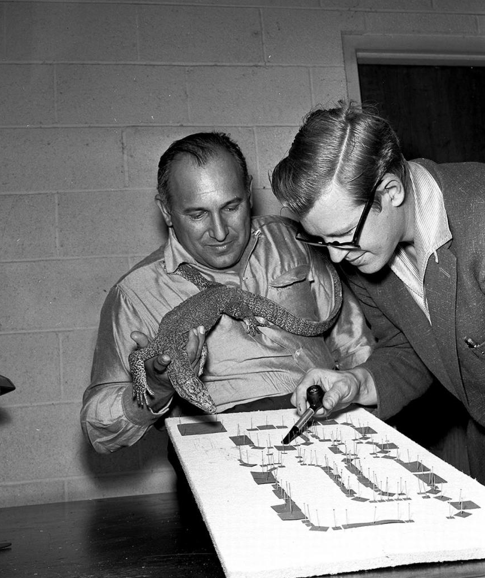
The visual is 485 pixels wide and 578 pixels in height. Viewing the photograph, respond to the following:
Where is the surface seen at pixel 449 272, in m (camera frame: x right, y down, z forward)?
(0.41, -0.03, 1.46)

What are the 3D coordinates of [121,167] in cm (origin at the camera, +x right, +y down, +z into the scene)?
(-44, -44, 266)

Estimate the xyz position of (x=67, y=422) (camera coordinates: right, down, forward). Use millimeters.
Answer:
(-612, 467, 2562)

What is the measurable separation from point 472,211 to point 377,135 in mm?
243

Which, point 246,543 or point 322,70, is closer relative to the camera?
point 246,543

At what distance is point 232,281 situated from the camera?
79.0 inches

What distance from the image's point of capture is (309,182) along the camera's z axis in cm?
145

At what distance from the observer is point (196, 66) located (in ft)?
9.04

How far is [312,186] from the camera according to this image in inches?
57.0

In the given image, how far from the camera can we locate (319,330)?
1.97m

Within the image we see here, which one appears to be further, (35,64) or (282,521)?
(35,64)

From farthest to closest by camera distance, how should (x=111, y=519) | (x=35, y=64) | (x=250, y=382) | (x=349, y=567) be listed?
(x=35, y=64) → (x=250, y=382) → (x=111, y=519) → (x=349, y=567)

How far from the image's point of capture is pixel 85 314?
102 inches

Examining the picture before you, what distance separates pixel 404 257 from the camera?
164cm

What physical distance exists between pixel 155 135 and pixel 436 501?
6.32 ft

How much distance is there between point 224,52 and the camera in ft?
9.12

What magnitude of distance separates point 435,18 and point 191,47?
102 centimetres

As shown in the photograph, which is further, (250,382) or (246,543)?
(250,382)

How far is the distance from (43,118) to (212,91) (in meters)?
0.62

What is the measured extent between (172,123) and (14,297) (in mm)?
849

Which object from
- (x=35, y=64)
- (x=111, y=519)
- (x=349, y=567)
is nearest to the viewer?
(x=349, y=567)

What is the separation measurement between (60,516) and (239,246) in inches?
32.2

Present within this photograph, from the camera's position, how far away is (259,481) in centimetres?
123
